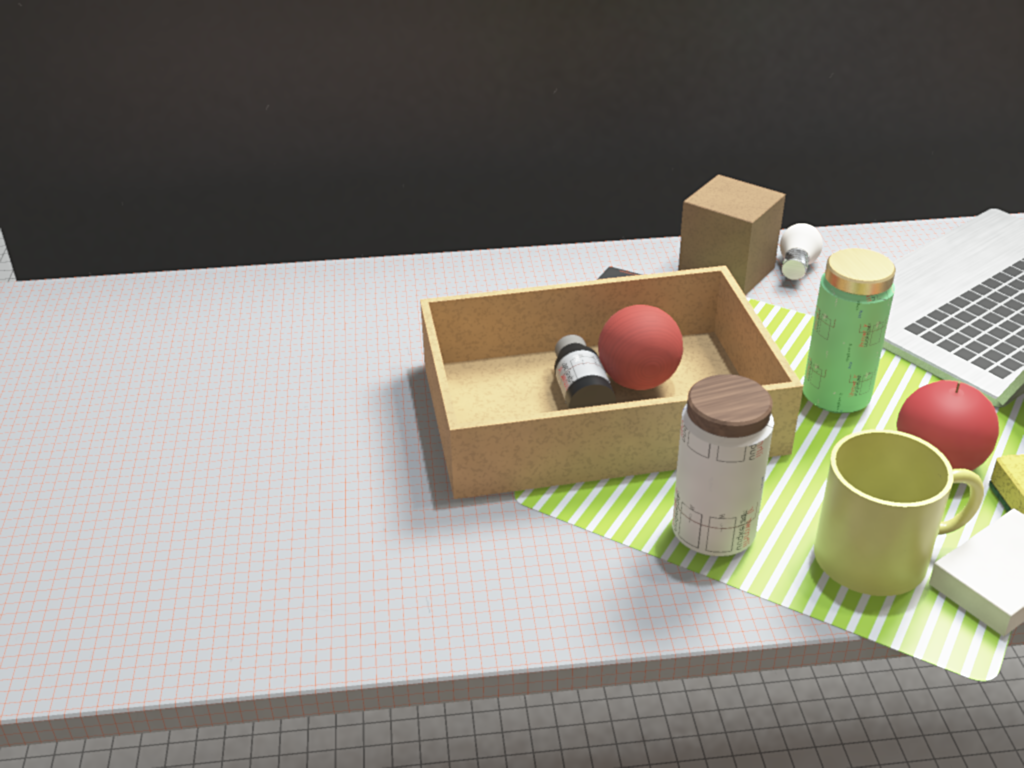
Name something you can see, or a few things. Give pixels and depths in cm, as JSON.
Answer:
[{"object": "bottle", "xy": [581, 375], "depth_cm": 105.8}, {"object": "box", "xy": [987, 574], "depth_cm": 88.6}]

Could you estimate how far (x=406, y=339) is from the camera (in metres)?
1.19

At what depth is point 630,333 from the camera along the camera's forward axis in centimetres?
105.6

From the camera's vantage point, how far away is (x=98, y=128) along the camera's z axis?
1389mm

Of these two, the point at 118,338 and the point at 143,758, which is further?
the point at 143,758

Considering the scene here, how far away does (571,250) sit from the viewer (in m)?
1.33

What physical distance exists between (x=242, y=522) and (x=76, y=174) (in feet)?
2.13

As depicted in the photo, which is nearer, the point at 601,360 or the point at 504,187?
the point at 601,360

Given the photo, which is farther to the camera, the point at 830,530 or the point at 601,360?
the point at 601,360

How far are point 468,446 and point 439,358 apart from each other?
103 millimetres

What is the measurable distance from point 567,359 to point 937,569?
1.208ft

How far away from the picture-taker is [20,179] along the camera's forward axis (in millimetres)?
1416

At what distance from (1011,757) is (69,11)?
150.0 cm

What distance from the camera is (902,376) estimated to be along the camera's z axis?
1.13 m

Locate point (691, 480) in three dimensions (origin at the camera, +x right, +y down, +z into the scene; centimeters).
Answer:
(13.7, 7.4, 89.9)

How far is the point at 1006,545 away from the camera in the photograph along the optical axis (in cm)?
91.0

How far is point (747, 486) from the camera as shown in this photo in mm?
890

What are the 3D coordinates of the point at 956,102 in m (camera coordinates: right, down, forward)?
(0.564, -0.357, 1.498)
